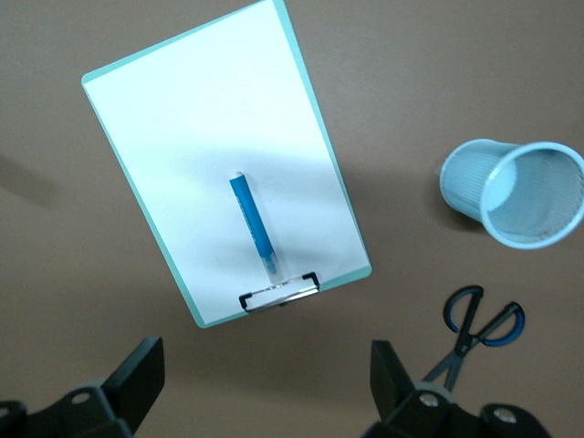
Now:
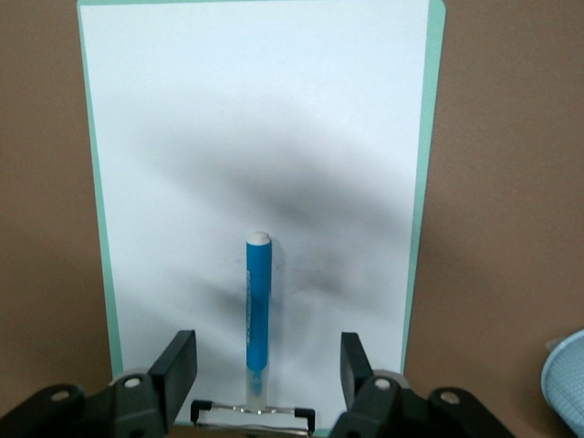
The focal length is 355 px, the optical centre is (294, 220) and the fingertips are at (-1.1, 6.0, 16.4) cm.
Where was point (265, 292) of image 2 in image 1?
[252, 205]
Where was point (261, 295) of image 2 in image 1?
[250, 208]
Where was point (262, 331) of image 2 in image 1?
[261, 230]
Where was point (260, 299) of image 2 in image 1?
[251, 211]
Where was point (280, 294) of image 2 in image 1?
[263, 205]
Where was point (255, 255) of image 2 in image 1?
[236, 185]
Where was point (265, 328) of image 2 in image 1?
[262, 227]
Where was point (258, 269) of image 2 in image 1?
[242, 193]
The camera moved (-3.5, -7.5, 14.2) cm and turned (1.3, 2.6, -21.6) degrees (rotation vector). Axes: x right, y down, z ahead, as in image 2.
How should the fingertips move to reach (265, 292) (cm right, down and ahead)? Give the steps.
Match in image 1: (252, 205)
Lens distortion: small
Without the rotation = (252, 205) rotated by (-1.3, -2.6, 21.6) degrees = (243, 195)
Disparity in y = 195 - 292 = -97 px
Pixels from centre = 195 - 220 = -25 px
Depth = (focal length × move down - pixels from centre × move ahead) / disparity = (355 × (-7.5) - (-25) × 14.2) / (-97) = (-2662.5 - (-355)) / (-97) = -2307.5 / (-97) = 23.8 cm
Right of the camera = (x - centre x) × depth / focal length = (265 - 294) × 23.8 / 355 = -1.9 cm
Down from the camera = (y - centre y) × depth / focal length = (292 - 220) × 23.8 / 355 = 4.8 cm
Offset = (right, down, depth) - fingertips = (-1.9, 4.8, 23.8) - (-1.1, 6.0, 16.4) = (-0.8, -1.2, 7.4) cm
Would closing now pinch that exact spot? no
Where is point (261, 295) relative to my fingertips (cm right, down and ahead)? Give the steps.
Match in image 1: (250, 208)
Lens distortion: small
Without the rotation = (250, 208) rotated by (-1.3, -2.6, 21.6) degrees = (240, 197)
Disparity in y = 197 - 295 = -98 px
Pixels from centre = 197 - 220 = -23 px
Depth = (focal length × move down - pixels from centre × move ahead) / disparity = (355 × (-7.5) - (-23) × 14.2) / (-98) = (-2662.5 - (-326.6)) / (-98) = -2335.9 / (-98) = 23.8 cm
Right of the camera = (x - centre x) × depth / focal length = (261 - 294) × 23.8 / 355 = -2.2 cm
Down from the camera = (y - centre y) × depth / focal length = (295 - 220) × 23.8 / 355 = 5.0 cm
Offset = (right, down, depth) - fingertips = (-2.2, 5.0, 23.8) - (-1.1, 6.0, 16.4) = (-1.1, -1.0, 7.4) cm
Would closing now pinch that exact spot? no
